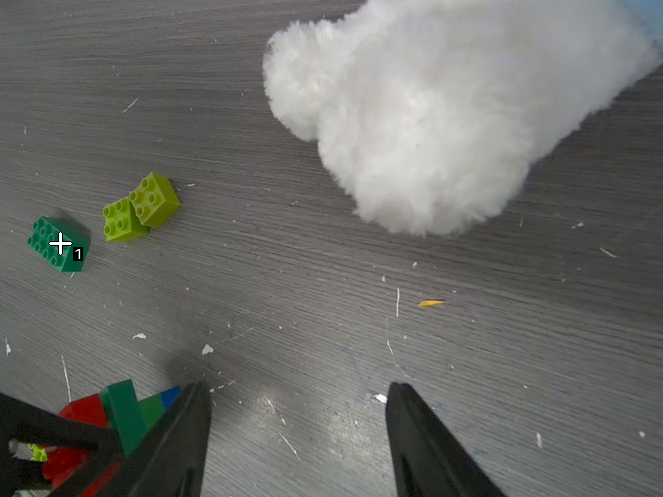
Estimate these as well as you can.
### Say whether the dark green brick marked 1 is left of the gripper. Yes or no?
yes

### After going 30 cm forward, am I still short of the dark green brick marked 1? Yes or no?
no

